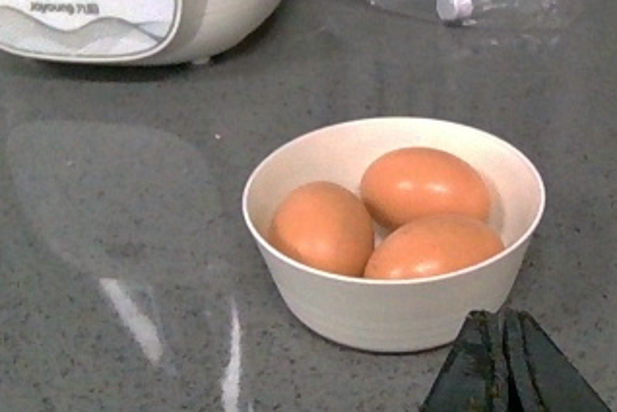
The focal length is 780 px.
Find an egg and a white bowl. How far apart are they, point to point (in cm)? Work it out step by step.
Egg: at (435, 245), depth ~ 28.2 cm
White bowl: at (390, 315), depth ~ 27.2 cm
Difference across the image ~ 2.8 cm
Depth difference = 28.2 - 27.2 = 1.0 cm
Straight-line distance = sqrt(difference across the image**2 + depth difference**2) = sqrt(2.8**2 + 1.0**2) = 3.0 cm
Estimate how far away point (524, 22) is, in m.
0.599
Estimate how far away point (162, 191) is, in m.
0.397
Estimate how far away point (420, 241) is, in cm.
28.4
